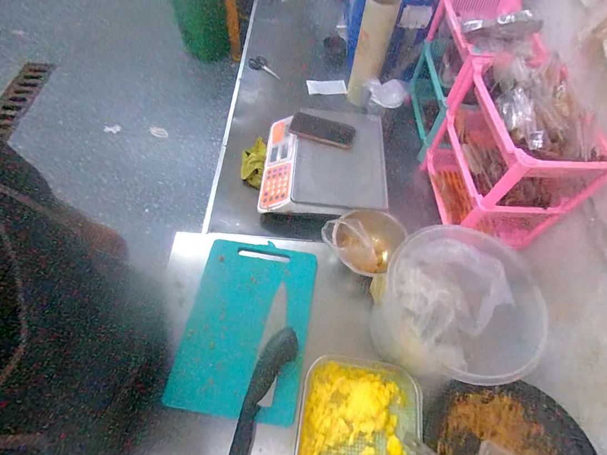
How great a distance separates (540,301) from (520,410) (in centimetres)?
23.8

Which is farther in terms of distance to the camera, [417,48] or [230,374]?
[417,48]

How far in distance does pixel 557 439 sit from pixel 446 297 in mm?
336

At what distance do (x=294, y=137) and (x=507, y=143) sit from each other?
1.657 feet

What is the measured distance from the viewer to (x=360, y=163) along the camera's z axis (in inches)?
34.30

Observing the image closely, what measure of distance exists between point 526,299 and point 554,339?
0.312 meters

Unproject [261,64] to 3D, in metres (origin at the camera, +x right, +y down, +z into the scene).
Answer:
(-0.161, -0.622, 1.239)

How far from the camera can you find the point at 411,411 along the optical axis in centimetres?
61.6

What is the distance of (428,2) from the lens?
95.0 centimetres

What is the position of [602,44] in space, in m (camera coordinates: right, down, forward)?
(0.576, -0.353, 0.628)

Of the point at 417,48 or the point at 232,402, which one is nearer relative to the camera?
the point at 232,402

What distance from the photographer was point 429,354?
57.6 cm

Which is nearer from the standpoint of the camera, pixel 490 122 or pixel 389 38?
pixel 490 122

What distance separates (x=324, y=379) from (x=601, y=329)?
57.5 cm

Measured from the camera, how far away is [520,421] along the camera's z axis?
1.989 ft

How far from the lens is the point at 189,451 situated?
59.5cm

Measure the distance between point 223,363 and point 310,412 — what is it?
0.653 ft

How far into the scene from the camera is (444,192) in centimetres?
93.4

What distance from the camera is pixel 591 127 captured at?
2.196 ft

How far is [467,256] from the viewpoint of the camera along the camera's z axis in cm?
57.9

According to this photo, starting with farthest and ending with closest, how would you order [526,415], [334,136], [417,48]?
1. [417,48]
2. [334,136]
3. [526,415]

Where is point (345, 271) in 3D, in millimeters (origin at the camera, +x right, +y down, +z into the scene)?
(104, 107, 804)

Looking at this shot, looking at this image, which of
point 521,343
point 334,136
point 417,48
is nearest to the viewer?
point 521,343
